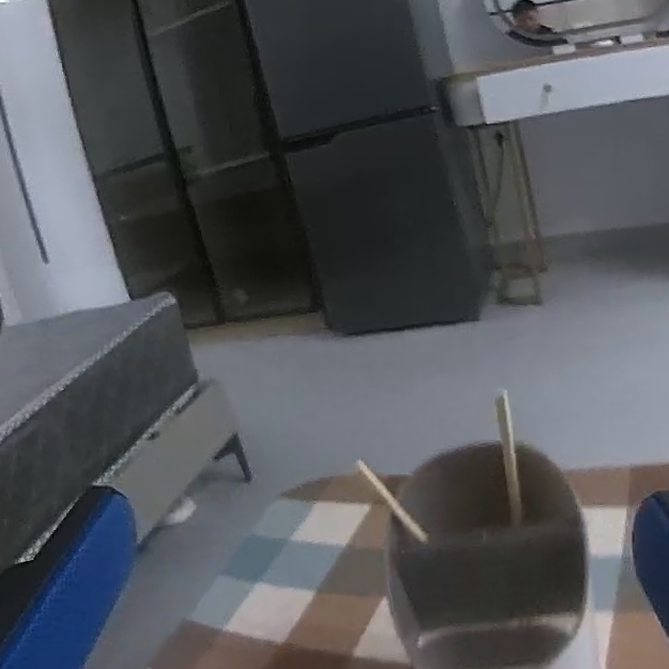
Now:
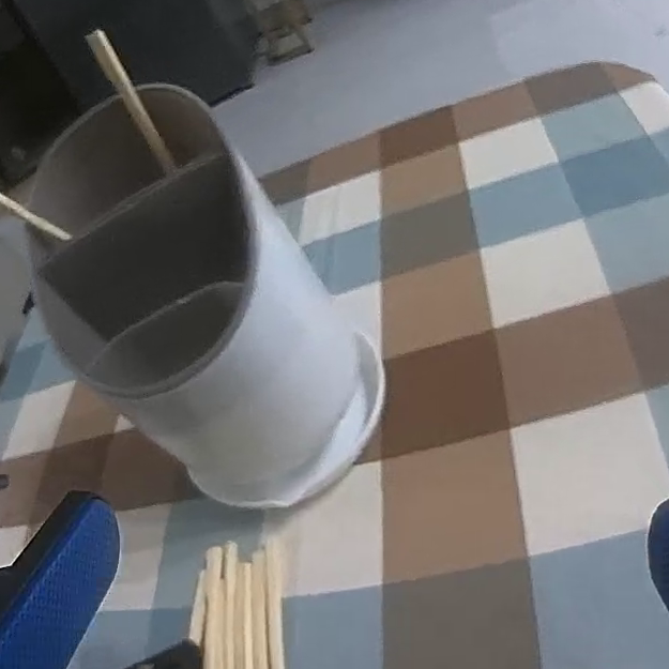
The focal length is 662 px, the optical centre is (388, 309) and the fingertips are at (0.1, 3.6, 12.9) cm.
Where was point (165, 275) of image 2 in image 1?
[495, 597]
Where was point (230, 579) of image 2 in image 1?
out of view
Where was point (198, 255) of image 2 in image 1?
[526, 593]
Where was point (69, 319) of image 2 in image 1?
[399, 597]
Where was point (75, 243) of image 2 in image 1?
[432, 549]
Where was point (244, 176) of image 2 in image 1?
[590, 560]
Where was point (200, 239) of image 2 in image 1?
[532, 581]
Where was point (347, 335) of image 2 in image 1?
[597, 668]
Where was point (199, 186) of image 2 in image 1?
[545, 544]
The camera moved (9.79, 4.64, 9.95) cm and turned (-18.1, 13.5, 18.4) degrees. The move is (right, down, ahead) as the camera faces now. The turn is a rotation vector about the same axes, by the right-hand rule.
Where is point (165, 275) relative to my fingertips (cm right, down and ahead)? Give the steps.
In image 1: (495, 597)
Lens distortion: too large to triangulate
Estimated depth ≈ 27.8 cm
Right of the camera ≈ -9.8 cm
Down from the camera ≈ -1.5 cm
From the fingertips = (right, down, depth) - fingertips = (-9.8, -1.5, 27.8) - (0.1, 3.6, 12.9) = (-9.9, -5.1, 14.9) cm
Between the fingers? no
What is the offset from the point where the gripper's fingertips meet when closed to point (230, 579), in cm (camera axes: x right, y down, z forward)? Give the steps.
In image 1: out of view, so can't triangulate
Estimated depth ≈ 28.4 cm
Right of the camera ≈ -7.3 cm
Down from the camera ≈ 12.5 cm
From the fingertips = (right, down, depth) - fingertips = (-7.3, 12.5, 28.4) - (0.1, 3.6, 12.9) = (-7.4, 8.9, 15.5) cm
Between the fingers? no
